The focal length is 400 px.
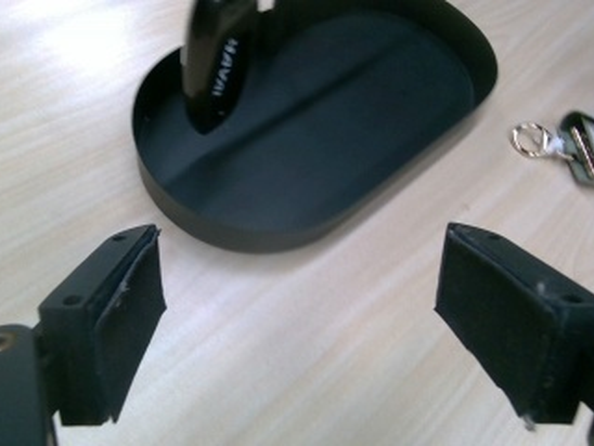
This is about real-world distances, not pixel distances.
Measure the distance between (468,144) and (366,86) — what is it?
8.9 centimetres

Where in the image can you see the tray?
(314, 223)

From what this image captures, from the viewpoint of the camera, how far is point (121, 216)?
8.83 inches

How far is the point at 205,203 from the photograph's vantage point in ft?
0.788

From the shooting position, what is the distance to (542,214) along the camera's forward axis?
29.9 cm

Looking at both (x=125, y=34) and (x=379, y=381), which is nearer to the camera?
(x=379, y=381)

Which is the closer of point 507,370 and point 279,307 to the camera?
point 507,370

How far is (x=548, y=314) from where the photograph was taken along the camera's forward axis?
7.0cm

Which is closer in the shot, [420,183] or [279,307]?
[279,307]

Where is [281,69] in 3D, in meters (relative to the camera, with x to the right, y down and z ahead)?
(-0.013, -0.117, 0.307)

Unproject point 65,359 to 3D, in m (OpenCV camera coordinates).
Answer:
(-0.038, 0.023, 0.064)

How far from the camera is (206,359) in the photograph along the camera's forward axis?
0.657 feet

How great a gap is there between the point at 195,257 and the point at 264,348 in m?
0.063

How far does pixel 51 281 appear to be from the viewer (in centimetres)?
19.8

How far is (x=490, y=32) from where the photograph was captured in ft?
1.307

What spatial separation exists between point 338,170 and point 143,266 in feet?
0.676

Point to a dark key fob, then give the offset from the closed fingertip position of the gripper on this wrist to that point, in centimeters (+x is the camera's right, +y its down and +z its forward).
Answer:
[212,64], offset (-4.1, -8.5, 7.8)

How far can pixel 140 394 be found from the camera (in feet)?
0.609

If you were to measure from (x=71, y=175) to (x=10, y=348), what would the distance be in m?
0.198
